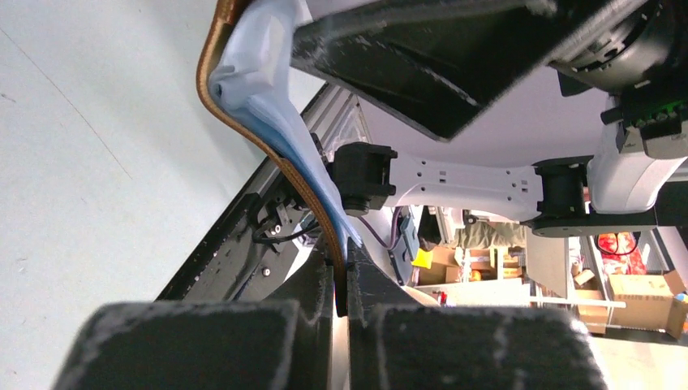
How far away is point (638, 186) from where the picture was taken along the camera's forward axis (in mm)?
332

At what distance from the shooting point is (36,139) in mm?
239

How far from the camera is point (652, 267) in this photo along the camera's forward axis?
11.686ft

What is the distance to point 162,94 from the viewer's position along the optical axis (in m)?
0.330

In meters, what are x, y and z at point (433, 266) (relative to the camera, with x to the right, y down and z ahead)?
(0.963, 0.779, 3.860)

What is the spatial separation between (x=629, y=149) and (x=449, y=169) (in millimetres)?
192

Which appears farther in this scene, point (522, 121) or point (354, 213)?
point (522, 121)

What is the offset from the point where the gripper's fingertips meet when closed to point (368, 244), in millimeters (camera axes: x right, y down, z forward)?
(49, 84, 595)

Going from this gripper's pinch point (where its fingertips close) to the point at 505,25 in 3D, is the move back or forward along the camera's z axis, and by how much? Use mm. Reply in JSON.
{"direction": "back", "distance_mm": 36}

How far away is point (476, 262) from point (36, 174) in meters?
4.399

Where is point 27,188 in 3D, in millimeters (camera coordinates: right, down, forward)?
(-216, -5, 234)

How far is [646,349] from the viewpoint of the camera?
123.79 inches

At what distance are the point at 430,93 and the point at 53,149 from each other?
0.267 meters

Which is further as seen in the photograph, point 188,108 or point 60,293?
point 188,108

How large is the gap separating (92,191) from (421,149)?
0.631 m

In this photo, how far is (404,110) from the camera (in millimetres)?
148

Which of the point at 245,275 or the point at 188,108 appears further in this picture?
the point at 245,275

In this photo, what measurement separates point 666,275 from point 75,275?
4.602m

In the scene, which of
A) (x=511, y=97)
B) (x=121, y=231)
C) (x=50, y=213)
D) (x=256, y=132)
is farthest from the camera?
(x=511, y=97)

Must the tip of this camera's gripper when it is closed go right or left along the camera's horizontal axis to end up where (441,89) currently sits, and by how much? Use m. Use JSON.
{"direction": "right", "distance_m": 0.040}

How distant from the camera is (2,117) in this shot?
225 millimetres

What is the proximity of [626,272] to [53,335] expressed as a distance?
15.287 ft

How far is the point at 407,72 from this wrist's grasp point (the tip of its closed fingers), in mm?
72

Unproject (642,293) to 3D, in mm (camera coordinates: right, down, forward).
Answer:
(2797, 925, 3260)

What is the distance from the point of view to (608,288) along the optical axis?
345.6 centimetres

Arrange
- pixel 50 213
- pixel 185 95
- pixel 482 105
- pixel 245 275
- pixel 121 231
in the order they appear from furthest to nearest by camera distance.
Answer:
pixel 245 275 > pixel 185 95 > pixel 121 231 > pixel 50 213 > pixel 482 105

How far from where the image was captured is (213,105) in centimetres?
9.0
